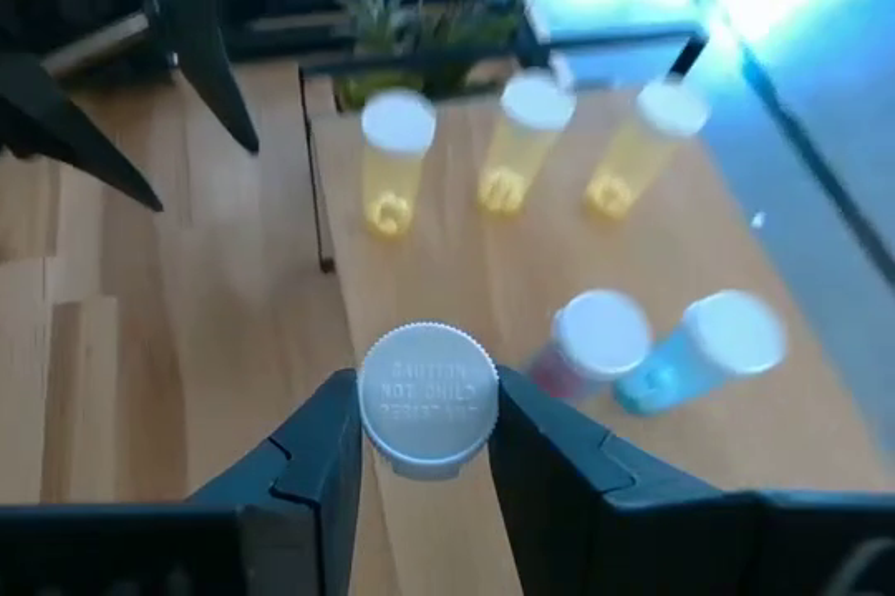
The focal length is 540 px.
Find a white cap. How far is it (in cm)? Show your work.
Pixel: (428, 373)
Opposite edges: (428, 323), (428, 479)
Size in pixels = 479 - 323 = 156 px
Actual size ≈ 2.8 cm
Depth = focal length * actual size / size in pixels = 540 * 2.8 / 156 = 9.7 cm
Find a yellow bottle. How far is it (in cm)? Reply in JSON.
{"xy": [536, 101], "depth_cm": 19.7}
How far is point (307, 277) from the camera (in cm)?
39.2
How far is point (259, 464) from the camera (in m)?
0.067
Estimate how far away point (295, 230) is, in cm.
40.9
